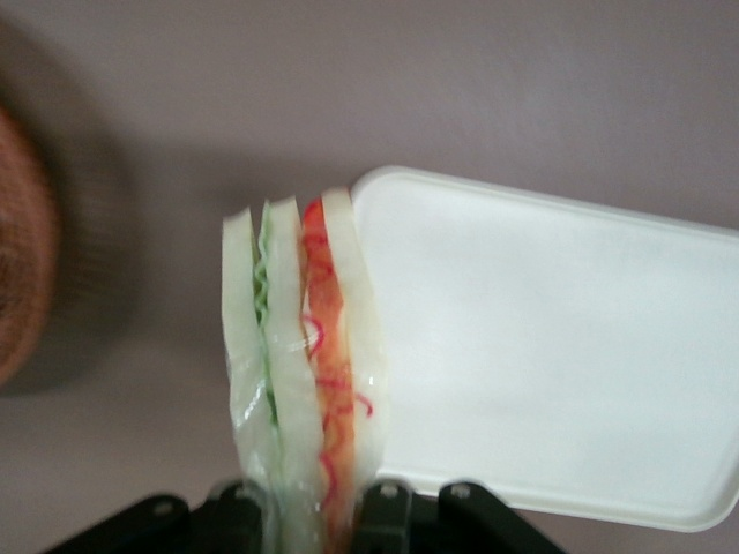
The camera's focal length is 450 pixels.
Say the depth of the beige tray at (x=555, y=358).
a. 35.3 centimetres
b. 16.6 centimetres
a
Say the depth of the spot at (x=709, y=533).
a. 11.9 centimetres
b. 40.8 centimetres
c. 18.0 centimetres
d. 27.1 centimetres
b
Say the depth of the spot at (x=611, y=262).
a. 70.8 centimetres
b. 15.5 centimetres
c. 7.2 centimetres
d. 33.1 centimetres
d
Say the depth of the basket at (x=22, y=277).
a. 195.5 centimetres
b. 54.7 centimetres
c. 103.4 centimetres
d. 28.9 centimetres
d
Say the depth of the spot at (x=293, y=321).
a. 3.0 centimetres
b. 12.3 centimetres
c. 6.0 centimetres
b
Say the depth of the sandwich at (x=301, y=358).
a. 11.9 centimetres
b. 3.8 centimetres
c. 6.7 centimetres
a
